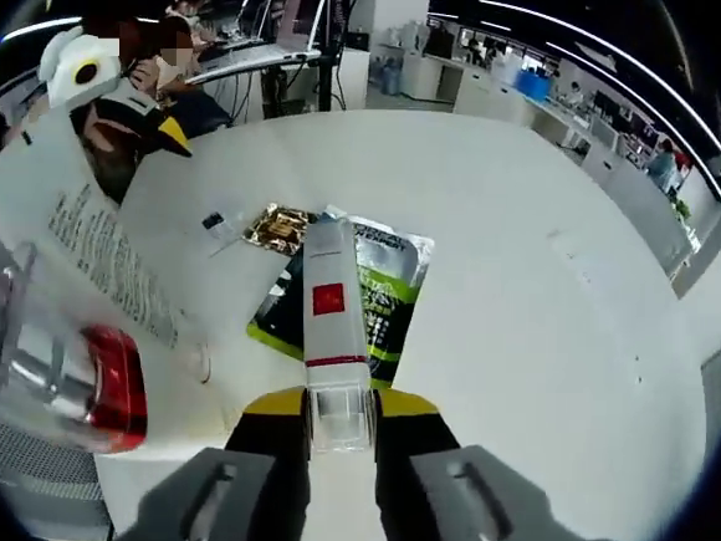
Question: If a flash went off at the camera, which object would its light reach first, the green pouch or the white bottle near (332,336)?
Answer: the white bottle

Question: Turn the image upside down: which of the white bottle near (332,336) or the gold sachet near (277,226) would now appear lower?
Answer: the gold sachet

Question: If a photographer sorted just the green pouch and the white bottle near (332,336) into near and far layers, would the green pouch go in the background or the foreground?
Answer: the background

